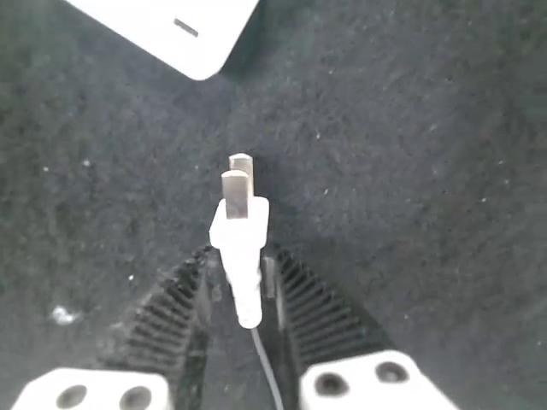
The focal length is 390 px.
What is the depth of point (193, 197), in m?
0.113
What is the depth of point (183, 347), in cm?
8.3
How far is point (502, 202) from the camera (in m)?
0.121
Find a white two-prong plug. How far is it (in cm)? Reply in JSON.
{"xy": [239, 226], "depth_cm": 10.2}
